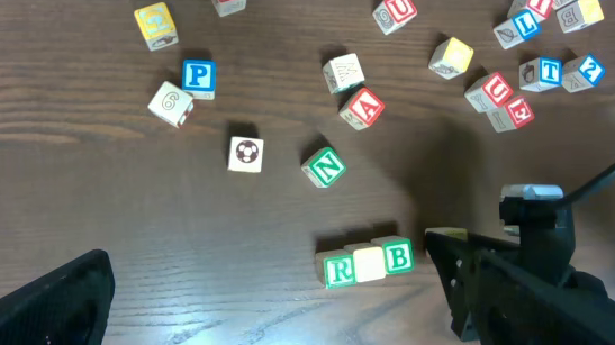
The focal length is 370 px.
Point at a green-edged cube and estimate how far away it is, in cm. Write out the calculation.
Pixel: (324, 169)
Edges: (311, 179), (338, 156)
Size in the image = √((338 - 311)² + (179 - 156)²) = 35 px
True size ≈ 3.4 cm
Depth = focal length × true size / size in the image = 370 × 3.4 / 35 = 35.9 cm
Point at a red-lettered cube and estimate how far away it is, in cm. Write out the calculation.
Pixel: (364, 107)
Edges: (350, 124), (375, 95)
Size in the image = √((375 - 350)² + (124 - 95)²) = 38 px
True size ≈ 3.9 cm
Depth = focal length × true size / size in the image = 370 × 3.9 / 38 = 38.0 cm
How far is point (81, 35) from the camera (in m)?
0.355
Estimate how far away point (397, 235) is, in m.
0.390
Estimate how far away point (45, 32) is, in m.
0.349
